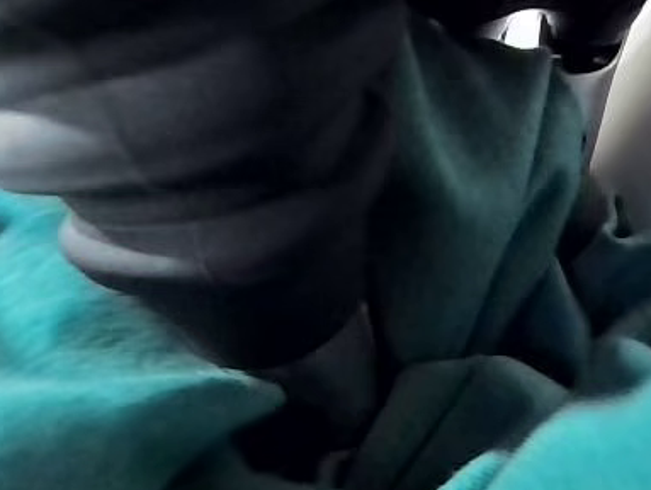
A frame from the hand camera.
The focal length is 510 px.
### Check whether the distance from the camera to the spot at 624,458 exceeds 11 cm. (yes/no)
no

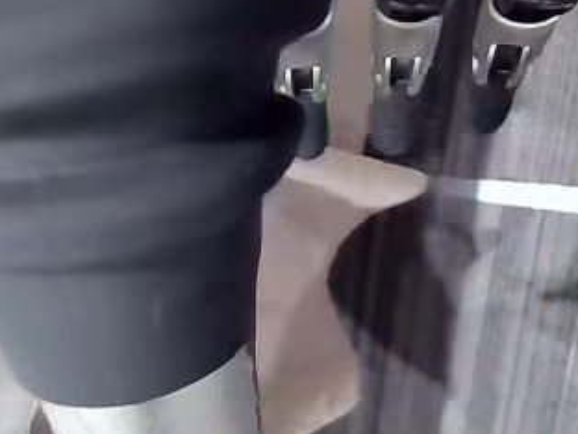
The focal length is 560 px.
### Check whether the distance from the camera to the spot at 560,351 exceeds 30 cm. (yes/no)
yes

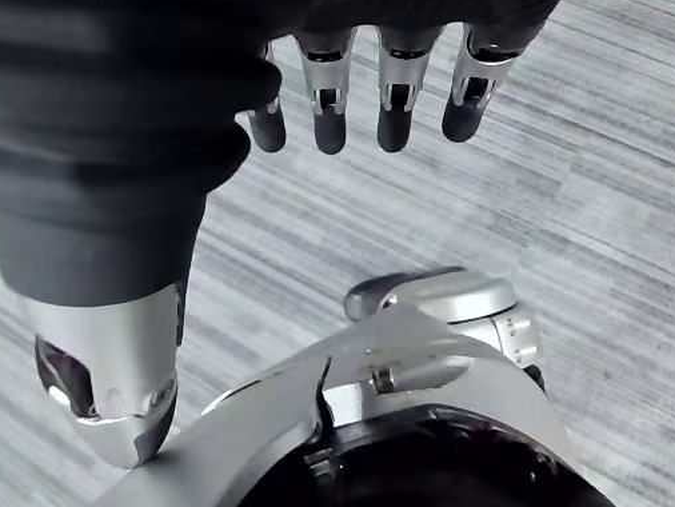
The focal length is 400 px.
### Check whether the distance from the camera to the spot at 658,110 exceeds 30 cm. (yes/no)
yes

